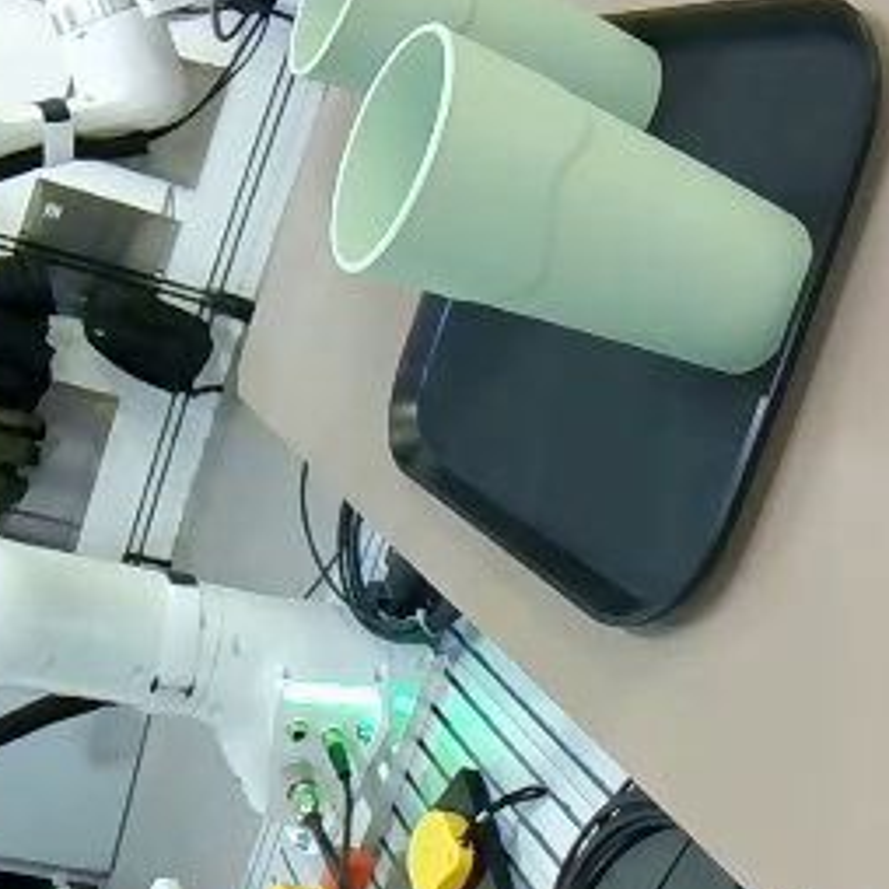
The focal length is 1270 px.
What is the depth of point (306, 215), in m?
1.038
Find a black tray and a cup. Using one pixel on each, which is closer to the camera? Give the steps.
Black tray: pixel (600, 460), depth: about 54.7 cm
Cup: pixel (491, 190), depth: about 37.4 cm
Comparison: 37.4 < 54.7
Closer to the camera: cup
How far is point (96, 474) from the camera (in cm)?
448.1
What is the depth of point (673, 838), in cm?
65.6
